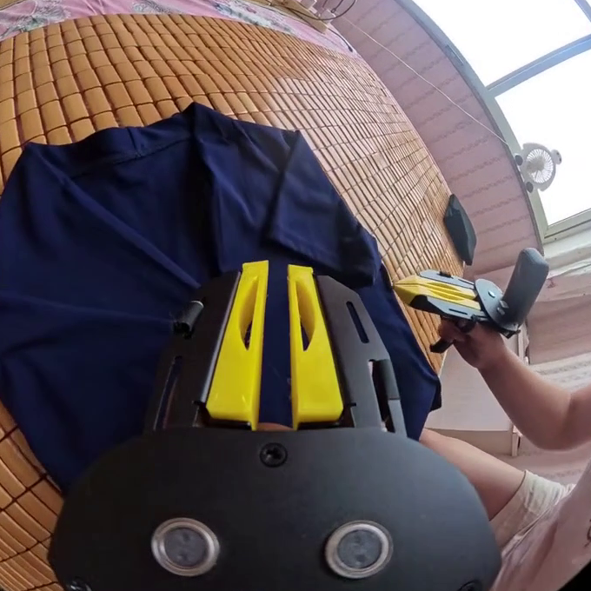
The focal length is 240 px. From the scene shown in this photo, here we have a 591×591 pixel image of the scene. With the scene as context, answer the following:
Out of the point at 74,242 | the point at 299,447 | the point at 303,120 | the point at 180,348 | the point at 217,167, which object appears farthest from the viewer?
the point at 303,120

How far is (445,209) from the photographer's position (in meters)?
0.663

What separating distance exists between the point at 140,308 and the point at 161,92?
8.47 inches

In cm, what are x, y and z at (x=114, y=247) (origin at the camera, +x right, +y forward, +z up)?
(-12.3, 13.6, 2.9)

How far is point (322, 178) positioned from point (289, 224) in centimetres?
8.5

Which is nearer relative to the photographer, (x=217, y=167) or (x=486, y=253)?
(x=217, y=167)

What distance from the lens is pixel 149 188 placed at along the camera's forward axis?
156 mm

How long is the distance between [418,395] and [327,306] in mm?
343

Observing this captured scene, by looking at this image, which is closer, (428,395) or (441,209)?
(428,395)

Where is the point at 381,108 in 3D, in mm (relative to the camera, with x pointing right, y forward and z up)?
(265, 558, 539)

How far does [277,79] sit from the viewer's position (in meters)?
0.285

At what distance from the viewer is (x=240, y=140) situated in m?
0.209

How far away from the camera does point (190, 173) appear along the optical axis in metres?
0.179

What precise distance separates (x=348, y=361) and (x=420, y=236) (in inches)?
18.87

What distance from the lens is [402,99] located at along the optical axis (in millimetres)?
1012

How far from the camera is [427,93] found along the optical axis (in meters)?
0.919

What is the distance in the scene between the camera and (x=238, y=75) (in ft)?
0.771

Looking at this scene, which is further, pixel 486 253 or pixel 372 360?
pixel 486 253

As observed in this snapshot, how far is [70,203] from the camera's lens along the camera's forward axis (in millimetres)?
115

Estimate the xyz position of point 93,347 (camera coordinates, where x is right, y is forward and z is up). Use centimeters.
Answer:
(-12.5, 12.1, -3.7)

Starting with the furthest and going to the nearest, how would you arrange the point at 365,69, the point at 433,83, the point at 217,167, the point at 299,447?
the point at 433,83 > the point at 365,69 > the point at 217,167 > the point at 299,447

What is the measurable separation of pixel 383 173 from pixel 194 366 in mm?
481

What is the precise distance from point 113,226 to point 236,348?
0.448 ft
